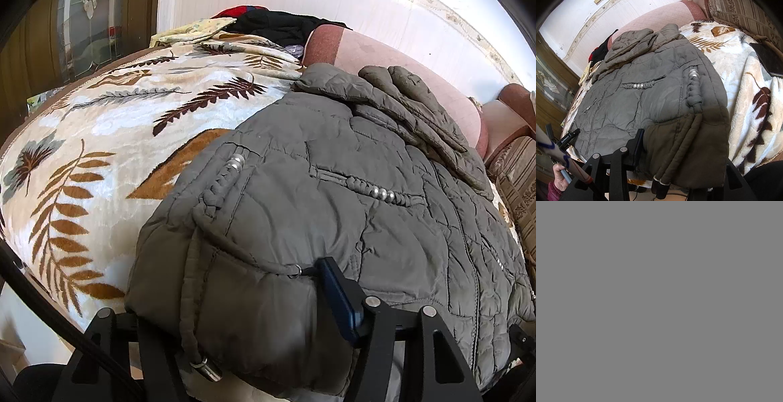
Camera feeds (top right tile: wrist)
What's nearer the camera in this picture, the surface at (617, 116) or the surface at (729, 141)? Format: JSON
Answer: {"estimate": "surface at (729, 141)"}
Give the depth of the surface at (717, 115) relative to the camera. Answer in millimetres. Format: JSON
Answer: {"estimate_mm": 68}
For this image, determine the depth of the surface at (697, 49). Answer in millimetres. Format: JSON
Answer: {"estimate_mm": 146}
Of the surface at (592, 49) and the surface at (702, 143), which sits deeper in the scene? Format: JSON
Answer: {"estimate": "surface at (592, 49)"}
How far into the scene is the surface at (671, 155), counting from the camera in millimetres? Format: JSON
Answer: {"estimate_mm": 63}
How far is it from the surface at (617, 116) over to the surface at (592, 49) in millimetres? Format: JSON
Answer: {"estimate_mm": 1216}
